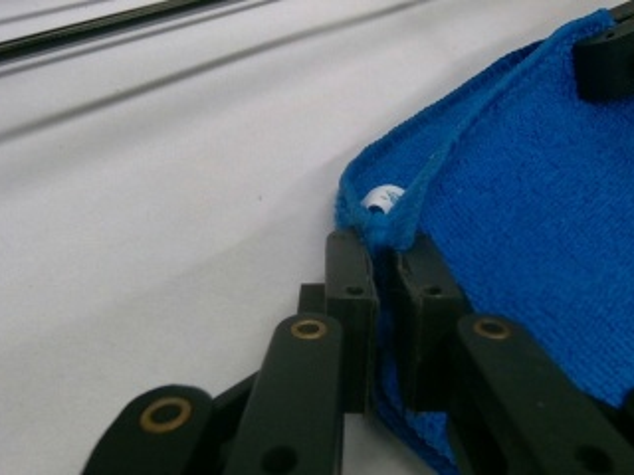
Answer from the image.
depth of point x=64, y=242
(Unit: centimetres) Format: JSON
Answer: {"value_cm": 11}
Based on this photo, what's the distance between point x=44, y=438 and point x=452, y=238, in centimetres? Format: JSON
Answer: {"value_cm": 10}
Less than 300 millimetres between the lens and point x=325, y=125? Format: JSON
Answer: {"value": true}
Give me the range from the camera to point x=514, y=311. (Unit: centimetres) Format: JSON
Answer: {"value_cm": 10}
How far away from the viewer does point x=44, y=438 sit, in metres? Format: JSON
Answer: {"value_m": 0.09}
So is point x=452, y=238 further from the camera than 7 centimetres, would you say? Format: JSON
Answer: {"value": true}
